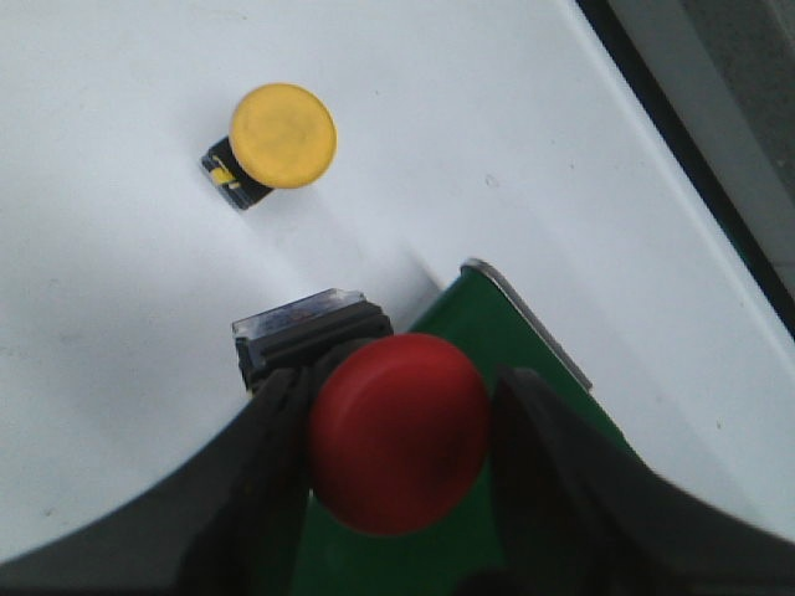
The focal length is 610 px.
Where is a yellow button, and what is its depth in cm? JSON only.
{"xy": [282, 133], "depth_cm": 21.7}
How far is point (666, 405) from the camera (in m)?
0.390
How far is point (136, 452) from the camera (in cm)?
26.6
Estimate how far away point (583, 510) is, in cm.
7.7
